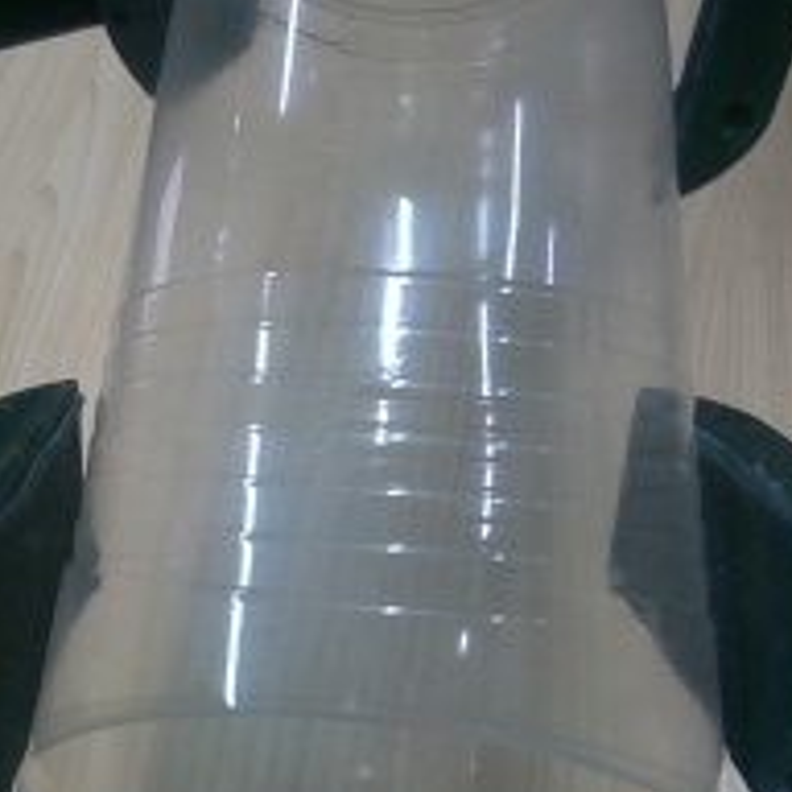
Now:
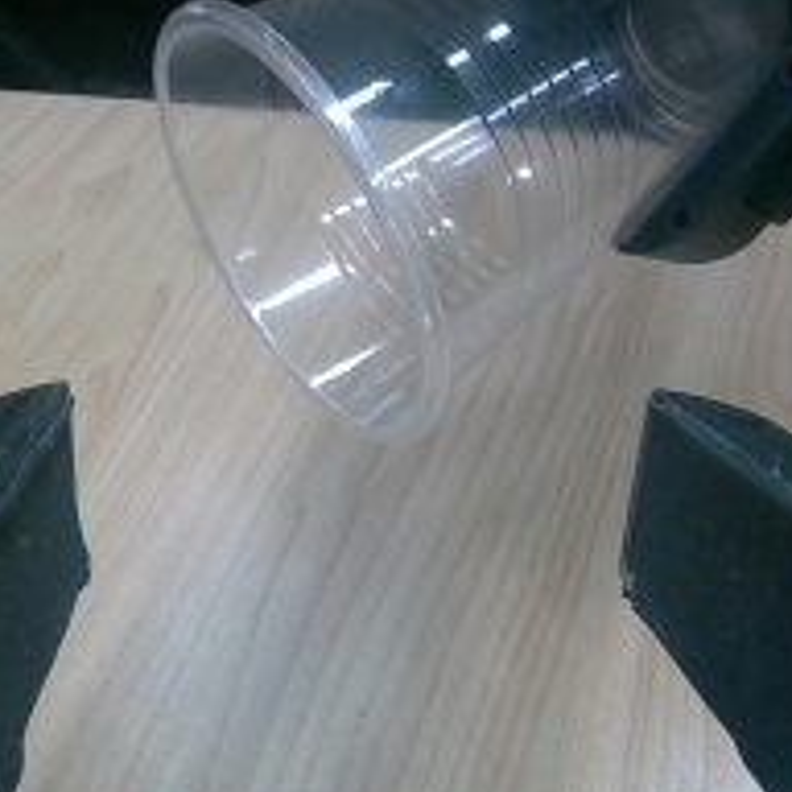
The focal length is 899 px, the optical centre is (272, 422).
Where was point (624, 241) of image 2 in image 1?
moved
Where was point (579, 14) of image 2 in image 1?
moved
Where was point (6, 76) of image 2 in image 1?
out of view
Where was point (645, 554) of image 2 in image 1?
on the gripper
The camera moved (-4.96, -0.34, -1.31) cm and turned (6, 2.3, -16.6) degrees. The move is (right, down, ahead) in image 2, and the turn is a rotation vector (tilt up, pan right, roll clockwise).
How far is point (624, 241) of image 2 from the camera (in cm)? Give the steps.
Match in image 1: it moved, so can't triangulate
Estimated depth ~ 15.3 cm
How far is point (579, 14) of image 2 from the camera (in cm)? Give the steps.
Match in image 1: it moved, so can't triangulate
Estimated depth ~ 12.4 cm
